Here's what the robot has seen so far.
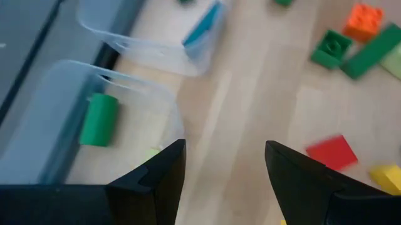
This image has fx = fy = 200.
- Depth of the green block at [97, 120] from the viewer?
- 0.24 meters
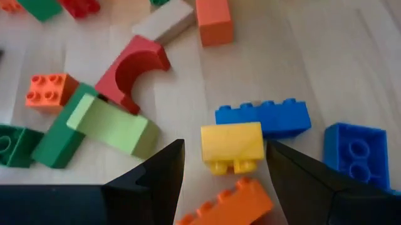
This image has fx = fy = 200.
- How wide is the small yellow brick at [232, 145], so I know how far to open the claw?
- 0.03 meters
